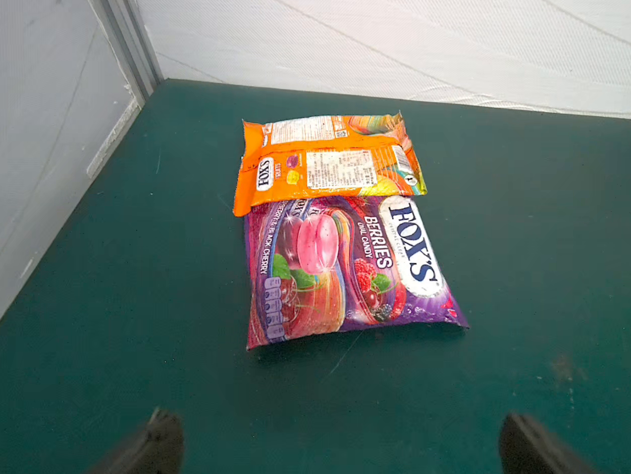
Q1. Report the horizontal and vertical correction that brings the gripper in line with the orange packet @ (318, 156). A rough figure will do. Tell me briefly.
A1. Jog 2 cm left and 1 cm up.

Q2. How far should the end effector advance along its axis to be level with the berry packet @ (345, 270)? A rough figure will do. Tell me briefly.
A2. 14 cm or so.

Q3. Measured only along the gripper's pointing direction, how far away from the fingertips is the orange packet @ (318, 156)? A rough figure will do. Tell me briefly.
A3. The orange packet @ (318, 156): 24 cm.

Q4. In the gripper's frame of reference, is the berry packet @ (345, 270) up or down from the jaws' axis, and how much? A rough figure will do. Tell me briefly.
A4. Go 4 cm down.

